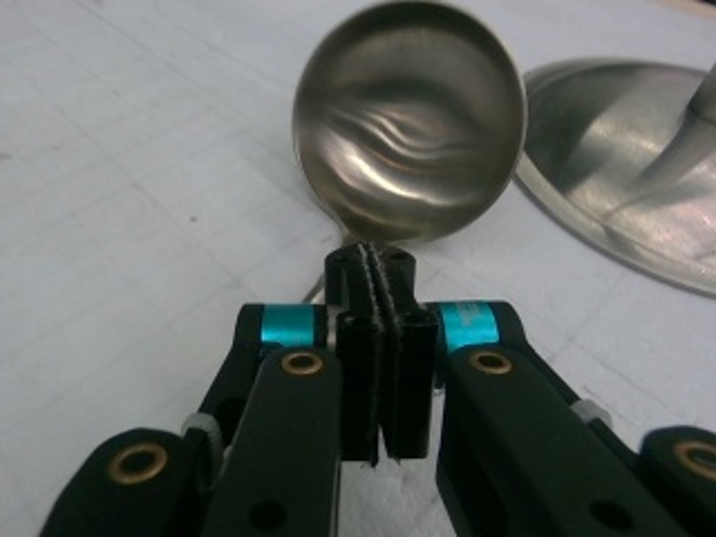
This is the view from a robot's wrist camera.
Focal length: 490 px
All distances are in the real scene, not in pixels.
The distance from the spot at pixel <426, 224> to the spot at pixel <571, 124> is 9cm.
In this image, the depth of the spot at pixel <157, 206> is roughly 16cm.
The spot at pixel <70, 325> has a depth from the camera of 13cm.
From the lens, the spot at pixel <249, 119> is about 19cm away.
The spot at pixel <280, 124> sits 19cm from the camera.
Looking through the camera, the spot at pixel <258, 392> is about 6cm away.
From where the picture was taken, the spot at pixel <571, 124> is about 20cm away.
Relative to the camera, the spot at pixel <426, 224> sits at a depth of 15cm.
